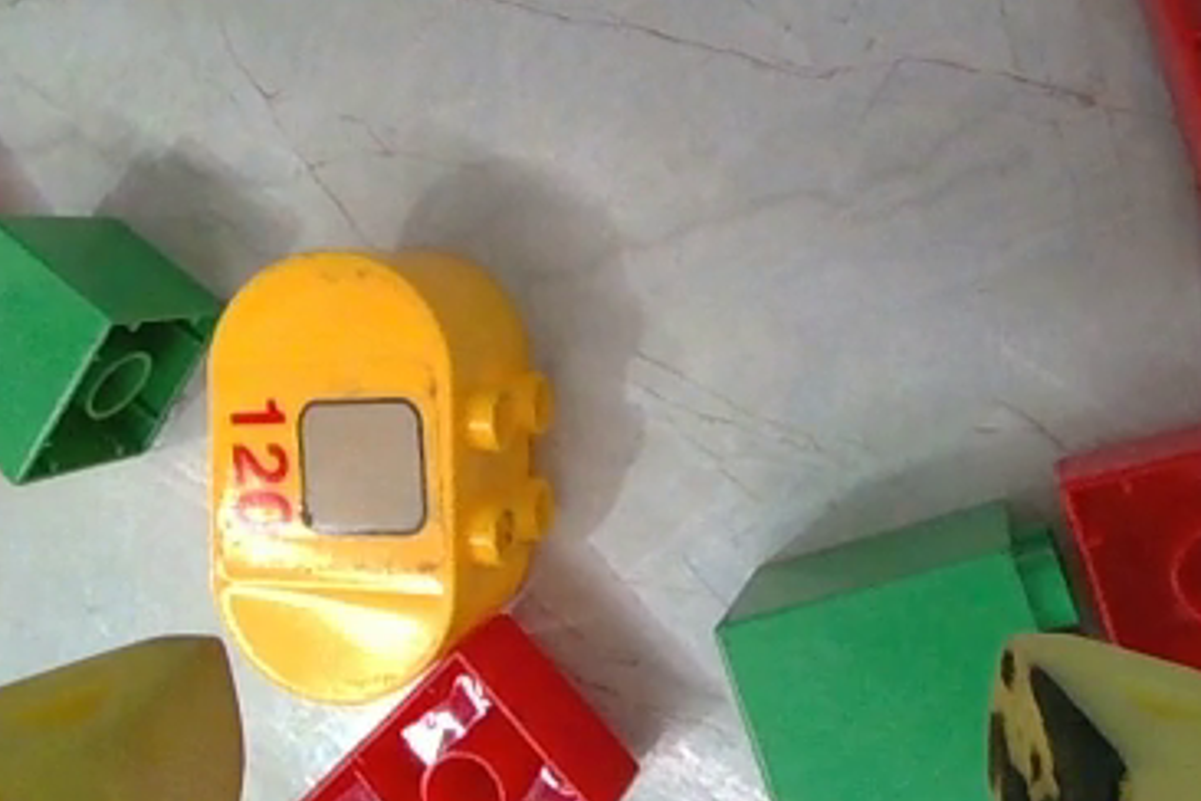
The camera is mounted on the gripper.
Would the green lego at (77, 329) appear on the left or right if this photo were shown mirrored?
Right.
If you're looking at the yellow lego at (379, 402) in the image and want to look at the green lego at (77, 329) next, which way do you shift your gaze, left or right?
Left.
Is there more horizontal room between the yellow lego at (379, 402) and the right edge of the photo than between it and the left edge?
Yes.
